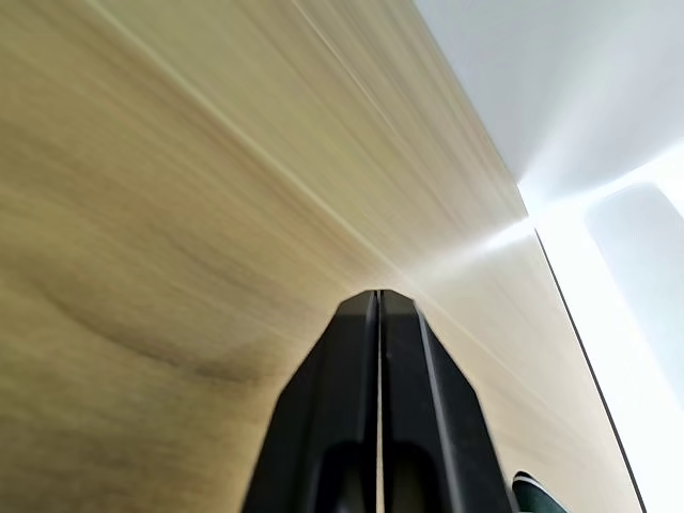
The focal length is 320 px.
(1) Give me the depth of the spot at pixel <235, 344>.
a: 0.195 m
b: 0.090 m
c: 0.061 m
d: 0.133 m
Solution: b
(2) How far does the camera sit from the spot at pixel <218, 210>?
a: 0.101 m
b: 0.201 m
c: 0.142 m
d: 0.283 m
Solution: a
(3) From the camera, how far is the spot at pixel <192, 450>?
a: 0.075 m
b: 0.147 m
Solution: a
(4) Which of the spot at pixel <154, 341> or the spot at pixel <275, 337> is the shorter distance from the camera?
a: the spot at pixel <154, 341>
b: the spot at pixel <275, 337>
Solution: a
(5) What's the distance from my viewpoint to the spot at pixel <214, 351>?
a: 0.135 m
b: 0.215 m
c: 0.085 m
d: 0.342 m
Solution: c
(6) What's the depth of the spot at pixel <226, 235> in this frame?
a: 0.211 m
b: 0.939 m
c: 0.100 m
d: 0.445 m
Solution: c
